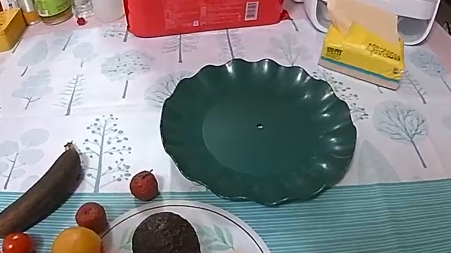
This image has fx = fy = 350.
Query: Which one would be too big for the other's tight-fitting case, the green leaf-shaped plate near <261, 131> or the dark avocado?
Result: the green leaf-shaped plate
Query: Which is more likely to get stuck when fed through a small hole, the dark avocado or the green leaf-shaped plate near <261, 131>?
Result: the green leaf-shaped plate
